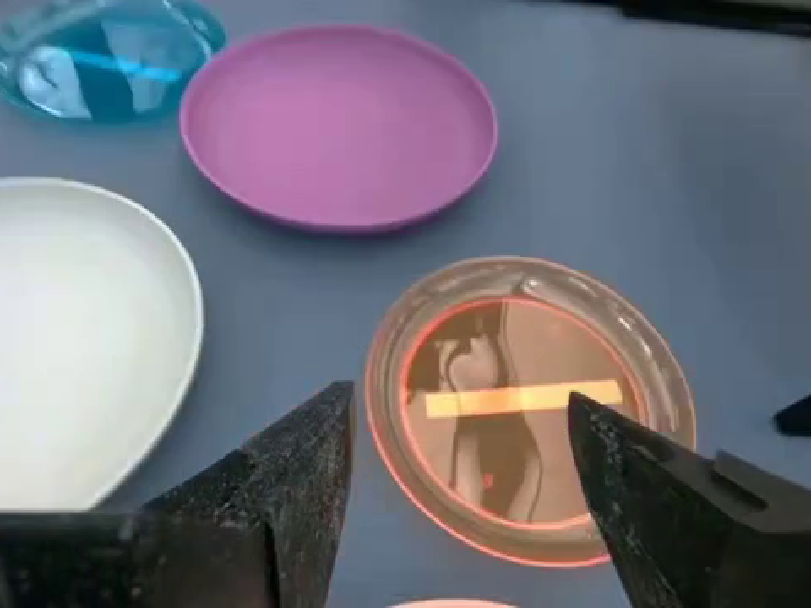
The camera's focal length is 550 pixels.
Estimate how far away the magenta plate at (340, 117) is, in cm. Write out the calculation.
Real span ~ 18.8 cm
Edge pixels: (181, 129), (495, 129)
Apparent span = 495 - 181 = 314 px
Depth = focal length * real span / apparent span = 550 * 18.8 / 314 = 32.9 cm
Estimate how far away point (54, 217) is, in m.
0.278
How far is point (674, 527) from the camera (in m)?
0.069
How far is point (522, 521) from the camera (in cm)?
23.0
